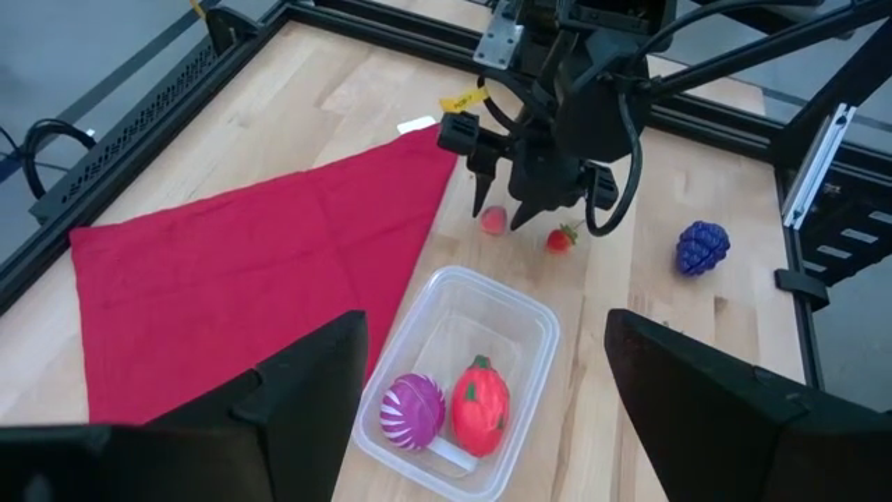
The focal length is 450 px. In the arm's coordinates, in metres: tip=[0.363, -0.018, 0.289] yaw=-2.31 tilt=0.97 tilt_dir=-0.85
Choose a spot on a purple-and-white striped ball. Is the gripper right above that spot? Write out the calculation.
Purple-and-white striped ball: at (413, 405)
Going straight down, the gripper lands at: (408, 496)
Offset right in the image ≈ -0.002 m
Offset up in the image ≈ 0.056 m
Image right, in the arm's axes = (cos(yaw), sin(yaw)) = (cos(-2.31), sin(-2.31)) = (-0.674, -0.739)
Image up, in the arm's axes = (-sin(yaw), cos(yaw)) = (0.739, -0.674)
Move = offset right × image right + offset up × image up = -0.002 × (-0.674, -0.739) + 0.056 × (0.739, -0.674) = (0.043, -0.036) m
New position = tip + move = (0.363, -0.018) + (0.043, -0.036) = (0.406, -0.054) m
Length of the move = √(0.043² + (-0.036)²) = 0.056 m
Lined up (within 0.02 m)? 0.056 ≥ 0.02, so no
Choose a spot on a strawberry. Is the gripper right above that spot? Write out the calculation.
Strawberry: at (494, 218)
Going straight down, the gripper lands at: (408, 496)
Offset right in the image ≈ 0.081 m
Offset up in the image ≈ 0.275 m
Image right, in the arm's axes = (cos(yaw), sin(yaw)) = (cos(-2.31), sin(-2.31)) = (-0.674, -0.739)
Image up, in the arm's axes = (-sin(yaw), cos(yaw)) = (0.739, -0.674)
Move = offset right × image right + offset up × image up = 0.081 × (-0.674, -0.739) + 0.275 × (0.739, -0.674) = (0.149, -0.245) m
New position = tip + move = (0.363, -0.018) + (0.149, -0.245) = (0.512, -0.263) m
Length of the move = √(0.149² + (-0.245)²) = 0.287 m
Lined up (within 0.02 m)? 0.287 ≥ 0.02, so no
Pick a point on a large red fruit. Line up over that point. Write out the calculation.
Large red fruit: at (481, 398)
Going straight down, the gripper lands at: (408, 496)
Offset right in the image ≈ 0.050 m
Offset up in the image ≈ 0.064 m
Image right, in the arm's axes = (cos(yaw), sin(yaw)) = (cos(-2.31), sin(-2.31)) = (-0.674, -0.739)
Image up, in the arm's axes = (-sin(yaw), cos(yaw)) = (0.739, -0.674)
Move = offset right × image right + offset up × image up = 0.050 × (-0.674, -0.739) + 0.064 × (0.739, -0.674) = (0.014, -0.080) m
New position = tip + move = (0.363, -0.018) + (0.014, -0.080) = (0.377, -0.098) m
Length of the move = √(0.014² + (-0.080)²) = 0.081 m
Lined up before the move (within 0.02 m)? 0.081 ≥ 0.02, so no
